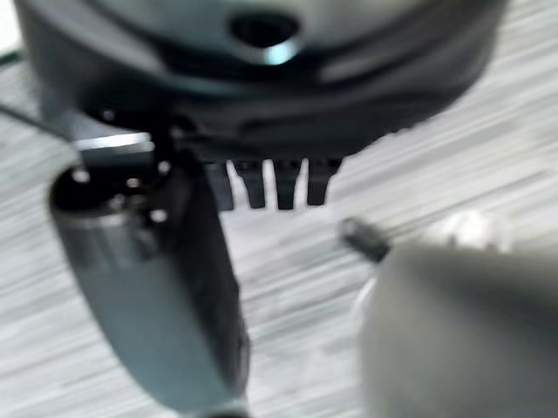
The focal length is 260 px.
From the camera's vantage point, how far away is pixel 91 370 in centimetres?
66.7

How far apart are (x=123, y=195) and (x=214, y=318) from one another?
0.129 ft

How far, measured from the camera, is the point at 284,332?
628 mm

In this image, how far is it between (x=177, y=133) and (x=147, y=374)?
6.7 cm

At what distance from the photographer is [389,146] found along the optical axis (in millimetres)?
590

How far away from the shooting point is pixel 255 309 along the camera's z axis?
2.076 feet

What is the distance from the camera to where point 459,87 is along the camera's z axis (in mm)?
63

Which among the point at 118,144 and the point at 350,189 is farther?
the point at 350,189

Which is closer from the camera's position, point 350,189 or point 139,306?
point 139,306

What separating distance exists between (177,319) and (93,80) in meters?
0.055

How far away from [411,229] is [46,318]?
3.022 ft

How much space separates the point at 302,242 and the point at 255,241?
11.2 cm

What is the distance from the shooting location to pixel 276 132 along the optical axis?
6.6 centimetres

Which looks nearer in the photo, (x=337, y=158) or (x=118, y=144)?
(x=118, y=144)

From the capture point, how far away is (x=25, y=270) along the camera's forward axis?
67.1 centimetres

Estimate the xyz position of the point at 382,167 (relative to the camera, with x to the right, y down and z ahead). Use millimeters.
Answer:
(233, -113, 589)

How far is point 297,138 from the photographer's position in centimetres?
6.9

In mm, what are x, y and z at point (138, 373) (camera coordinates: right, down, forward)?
(-40, 44, 75)

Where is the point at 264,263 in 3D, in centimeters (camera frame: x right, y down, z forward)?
(-3.3, 10.9, 62.9)

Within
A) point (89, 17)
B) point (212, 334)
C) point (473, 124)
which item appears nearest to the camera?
point (89, 17)

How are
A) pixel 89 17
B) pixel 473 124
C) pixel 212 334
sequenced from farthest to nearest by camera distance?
pixel 473 124 > pixel 212 334 > pixel 89 17

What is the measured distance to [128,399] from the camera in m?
0.660
